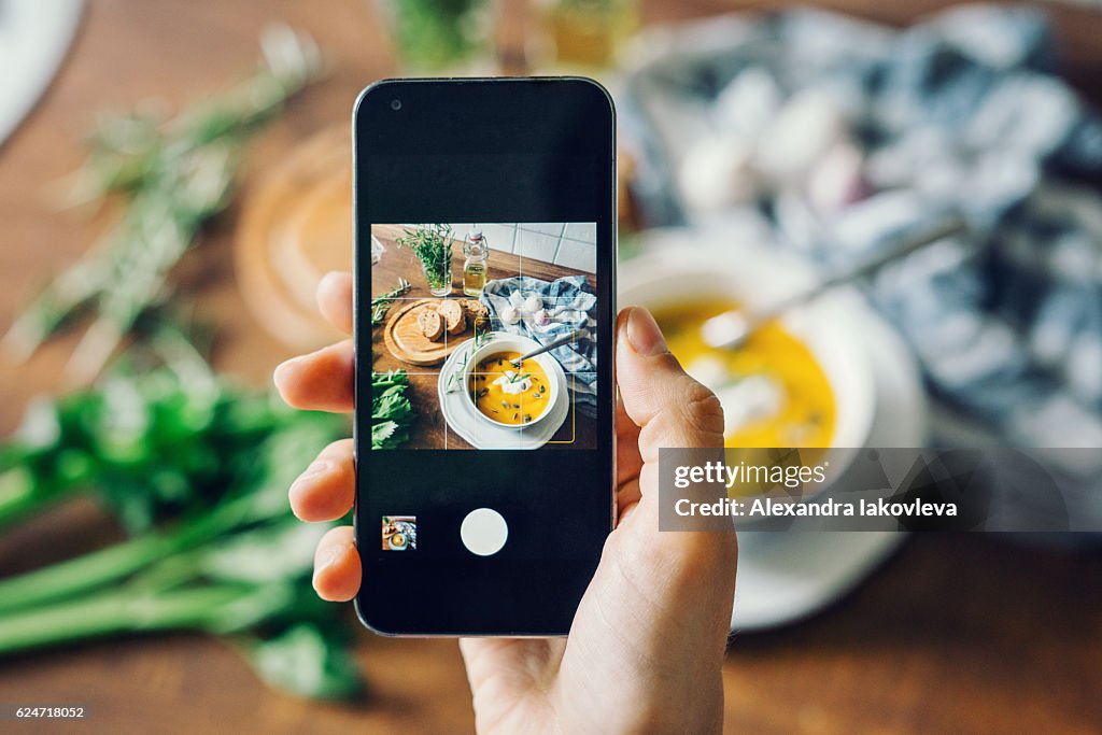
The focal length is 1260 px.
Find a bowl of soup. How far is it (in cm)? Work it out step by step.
Location: (775, 361)
Edges: (651, 253), (867, 440)
Apparent size = √((867 - 651)² + (440 - 253)²) = 286 px
True size ≈ 17.3 cm
Depth = focal length · true size / apparent size = 1260 · 17.3 / 286 = 76.2 cm
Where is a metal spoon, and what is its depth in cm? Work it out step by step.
Location: (749, 323)
Edges: (705, 340), (963, 220)
Apparent size = √((963 - 705)² + (340 - 220)²) = 285 px
True size ≈ 17.2 cm
Depth = focal length · true size / apparent size = 1260 · 17.2 / 285 = 76.0 cm
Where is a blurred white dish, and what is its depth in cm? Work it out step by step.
Location: (851, 376)
Edges: (754, 246), (844, 594)
Apparent size = √((844 - 754)² + (594 - 246)²) = 359 px
True size ≈ 21.0 cm
Depth = focal length · true size / apparent size = 1260 · 21.0 / 359 = 73.7 cm
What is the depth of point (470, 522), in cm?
62.7
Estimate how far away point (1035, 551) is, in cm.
75.0
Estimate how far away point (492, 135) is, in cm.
62.4
